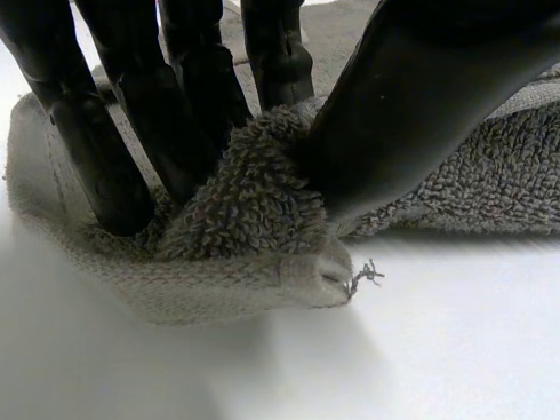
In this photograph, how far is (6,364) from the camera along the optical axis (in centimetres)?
11.9

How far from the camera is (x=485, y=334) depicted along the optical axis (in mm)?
132

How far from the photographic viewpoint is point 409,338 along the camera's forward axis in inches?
5.13

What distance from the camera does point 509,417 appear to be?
0.372 feet

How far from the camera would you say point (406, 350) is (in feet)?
0.416

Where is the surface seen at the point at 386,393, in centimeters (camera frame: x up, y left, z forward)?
(-4.8, -2.8, 11.7)

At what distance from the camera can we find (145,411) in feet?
0.364

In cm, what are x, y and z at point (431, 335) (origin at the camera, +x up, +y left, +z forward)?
(-3.6, -4.4, 13.1)

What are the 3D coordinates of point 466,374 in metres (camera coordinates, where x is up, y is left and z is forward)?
(-0.044, -0.050, 0.122)

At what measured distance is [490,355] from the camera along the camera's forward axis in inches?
5.00

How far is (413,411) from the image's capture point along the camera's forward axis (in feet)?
0.372

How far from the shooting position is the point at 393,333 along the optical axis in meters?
0.131
